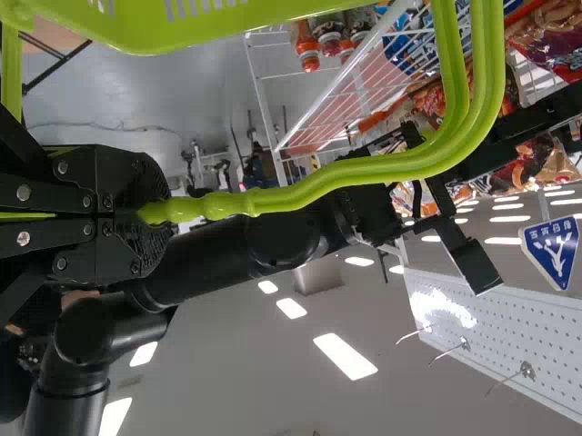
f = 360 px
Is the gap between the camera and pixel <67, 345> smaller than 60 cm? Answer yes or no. Yes.
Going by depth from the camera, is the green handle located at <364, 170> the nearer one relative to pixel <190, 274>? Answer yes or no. Yes.
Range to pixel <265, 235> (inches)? 13.4
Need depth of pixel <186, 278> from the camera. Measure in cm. 35.7
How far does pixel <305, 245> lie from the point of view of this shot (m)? 0.335
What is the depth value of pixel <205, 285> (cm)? 36.2
